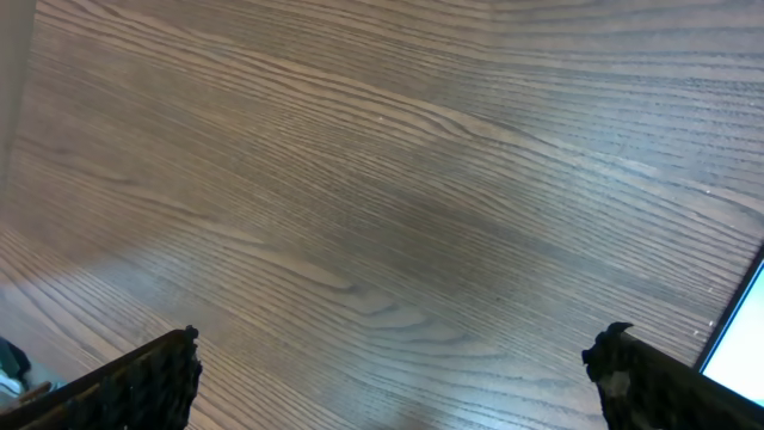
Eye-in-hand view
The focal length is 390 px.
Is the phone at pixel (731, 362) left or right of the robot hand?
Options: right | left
right
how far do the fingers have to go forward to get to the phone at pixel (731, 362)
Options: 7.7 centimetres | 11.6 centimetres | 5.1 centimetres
11.6 centimetres
